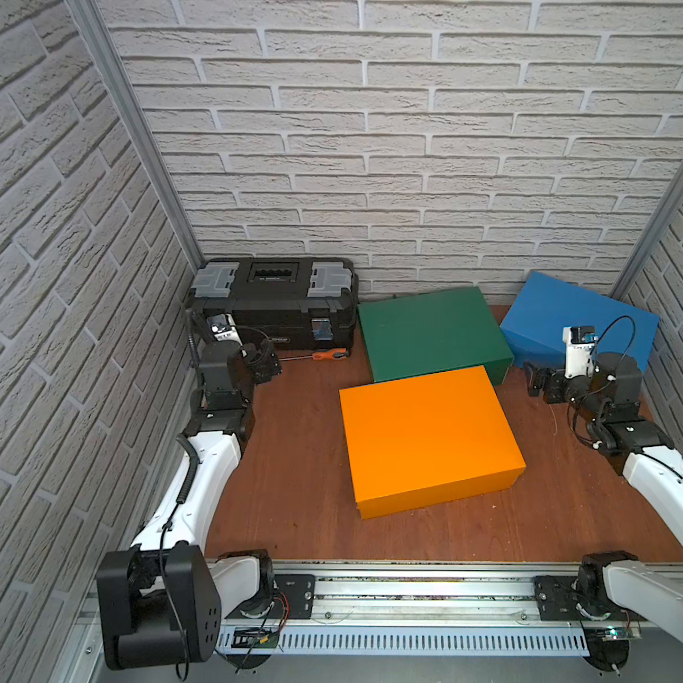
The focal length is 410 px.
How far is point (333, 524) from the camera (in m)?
0.84
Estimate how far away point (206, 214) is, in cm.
103.5
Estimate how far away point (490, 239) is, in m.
1.09
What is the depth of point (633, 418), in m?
0.62
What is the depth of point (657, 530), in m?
0.84
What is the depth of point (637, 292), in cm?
114.7
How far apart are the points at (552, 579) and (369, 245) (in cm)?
86.7
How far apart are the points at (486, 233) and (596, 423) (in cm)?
62.9
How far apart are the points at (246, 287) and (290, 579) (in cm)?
66.1
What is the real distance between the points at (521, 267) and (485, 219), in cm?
19.9
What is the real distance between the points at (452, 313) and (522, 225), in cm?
29.7
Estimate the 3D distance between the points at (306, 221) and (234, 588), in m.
0.82
